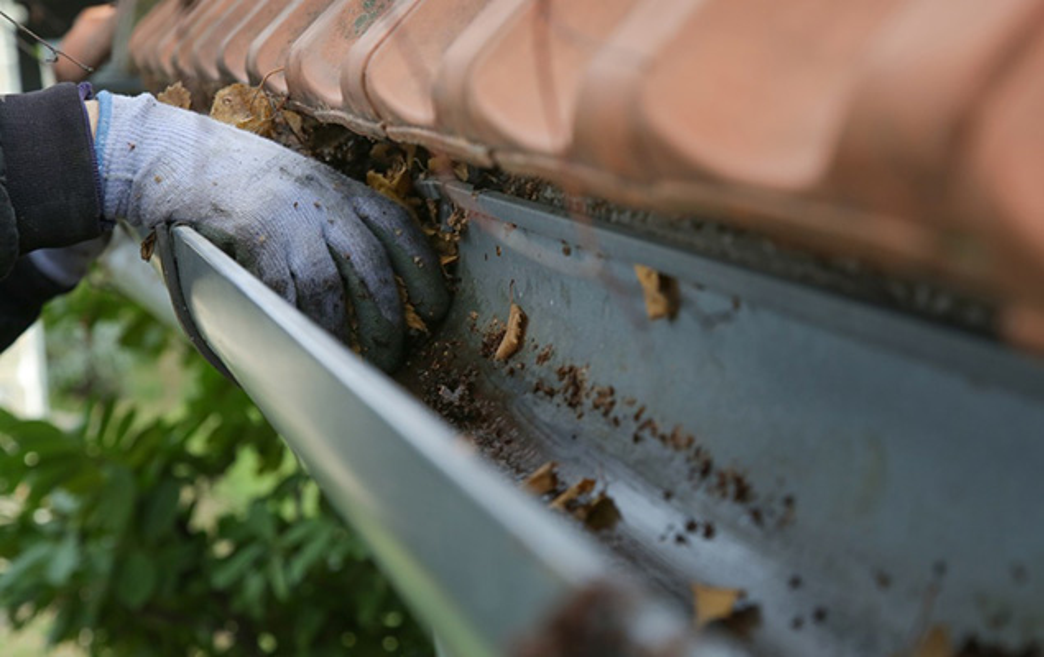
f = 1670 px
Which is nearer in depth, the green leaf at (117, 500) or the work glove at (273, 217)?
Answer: work glove
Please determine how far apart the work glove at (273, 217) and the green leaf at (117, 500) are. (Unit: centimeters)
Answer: 61.4
